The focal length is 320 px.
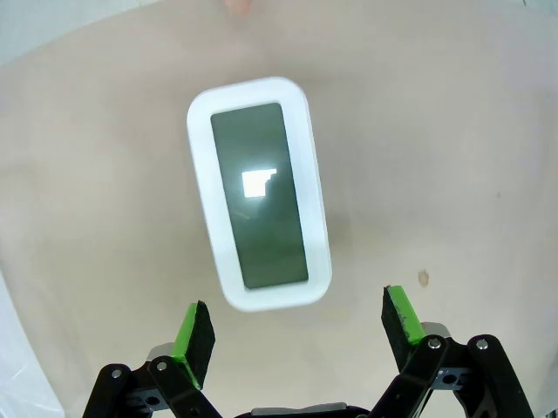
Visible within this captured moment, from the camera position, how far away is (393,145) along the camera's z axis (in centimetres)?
21.6

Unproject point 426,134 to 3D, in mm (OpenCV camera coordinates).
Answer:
(112, -59, 214)

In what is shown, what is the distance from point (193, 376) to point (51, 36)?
0.943 feet

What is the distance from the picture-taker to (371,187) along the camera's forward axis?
22.4cm

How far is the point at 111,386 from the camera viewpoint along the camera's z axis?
0.085 meters

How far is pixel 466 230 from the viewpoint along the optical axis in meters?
0.231

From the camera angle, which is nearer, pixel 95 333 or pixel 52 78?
pixel 52 78

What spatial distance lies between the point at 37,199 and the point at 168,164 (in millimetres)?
139

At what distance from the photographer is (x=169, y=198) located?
0.743 feet

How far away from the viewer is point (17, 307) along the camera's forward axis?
25.6 centimetres

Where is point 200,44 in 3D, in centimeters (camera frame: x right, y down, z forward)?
(-5.6, -12.1, 20.0)

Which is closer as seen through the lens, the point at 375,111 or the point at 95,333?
the point at 375,111

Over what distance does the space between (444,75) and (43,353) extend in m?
0.491

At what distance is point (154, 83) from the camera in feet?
0.676

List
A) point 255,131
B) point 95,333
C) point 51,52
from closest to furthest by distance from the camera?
point 255,131, point 51,52, point 95,333

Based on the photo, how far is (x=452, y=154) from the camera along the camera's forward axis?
0.217 meters

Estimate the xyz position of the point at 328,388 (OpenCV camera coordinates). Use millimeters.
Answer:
(49, 170, 270)

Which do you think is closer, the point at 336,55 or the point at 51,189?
the point at 336,55

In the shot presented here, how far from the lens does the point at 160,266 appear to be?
240 millimetres

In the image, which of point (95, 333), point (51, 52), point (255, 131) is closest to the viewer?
point (255, 131)

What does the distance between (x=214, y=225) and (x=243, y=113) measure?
67 mm

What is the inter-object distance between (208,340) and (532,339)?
36.8 centimetres

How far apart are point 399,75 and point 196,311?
8.04 inches
